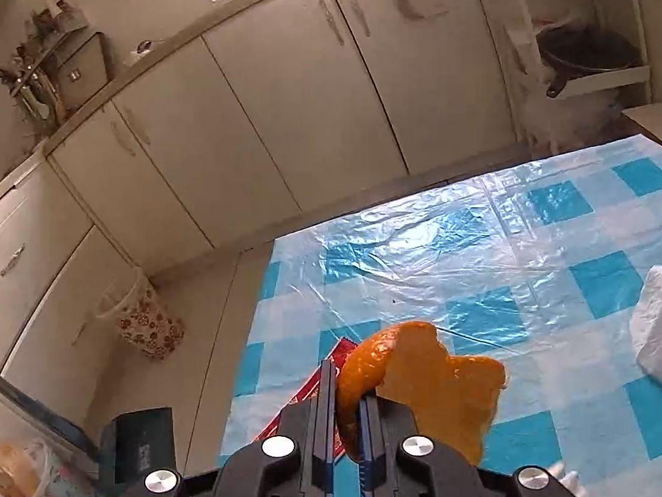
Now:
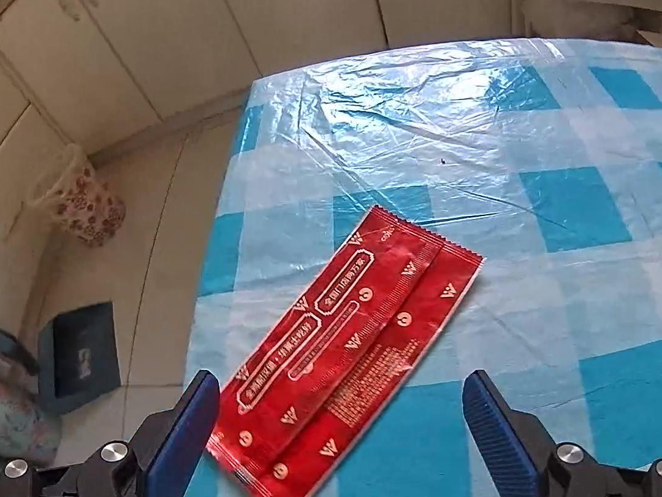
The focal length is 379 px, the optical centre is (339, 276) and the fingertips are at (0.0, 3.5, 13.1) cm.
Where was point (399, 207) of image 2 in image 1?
[360, 336]
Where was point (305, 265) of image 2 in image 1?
[298, 377]
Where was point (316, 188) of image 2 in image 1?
[310, 326]
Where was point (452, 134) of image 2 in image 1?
[403, 279]
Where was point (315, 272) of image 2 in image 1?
[304, 381]
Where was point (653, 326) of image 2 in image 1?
[537, 402]
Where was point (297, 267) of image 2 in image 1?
[293, 379]
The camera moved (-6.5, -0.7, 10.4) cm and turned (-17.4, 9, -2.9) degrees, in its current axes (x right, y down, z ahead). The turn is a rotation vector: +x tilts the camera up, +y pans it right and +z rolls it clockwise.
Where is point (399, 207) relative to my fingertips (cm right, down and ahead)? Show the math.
In image 1: (360, 336)
Lens distortion: small
Corrected for the turn = (360, 336) rotated by (17.4, -9, 2.9) degrees = (300, 219)
Disparity in x = 300 - 399 = -99 px
Pixels from centre = 300 - 339 = -39 px
Depth = (focal length * move right - pixels from centre * move ahead) / disparity = (379 * (-6.5) - (-39) * 10.4) / (-99) = (-2463.5 - (-405.6)) / (-99) = -2057.9 / (-99) = 20.8 cm
Right of the camera ~ 3.4 cm
Down from the camera ~ -3.9 cm
Offset = (right, down, depth) - fingertips = (3.4, -3.9, 20.8) - (0.0, 3.5, 13.1) = (3.4, -7.4, 7.7) cm
Would closing now pinch that exact spot? no
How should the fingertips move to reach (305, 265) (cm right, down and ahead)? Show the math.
In image 1: (298, 377)
Lens distortion: small
Corrected for the turn = (298, 377) rotated by (17.4, -9, 2.9) degrees = (236, 257)
Disparity in x = 236 - 305 = -69 px
Pixels from centre = 236 - 339 = -103 px
Depth = (focal length * move right - pixels from centre * move ahead) / disparity = (379 * (-6.5) - (-103) * 10.4) / (-69) = (-2463.5 - (-1071.2)) / (-69) = -1392.3 / (-69) = 20.2 cm
Right of the camera = (x - centre x) * depth / focal length = (305 - 339) * 20.2 / 379 = -1.8 cm
Down from the camera = (y - centre y) * depth / focal length = (265 - 276) * 20.2 / 379 = -0.6 cm
Offset = (right, down, depth) - fingertips = (-1.8, -0.6, 20.2) - (0.0, 3.5, 13.1) = (-1.8, -4.1, 7.1) cm
Would closing now pinch that exact spot? no
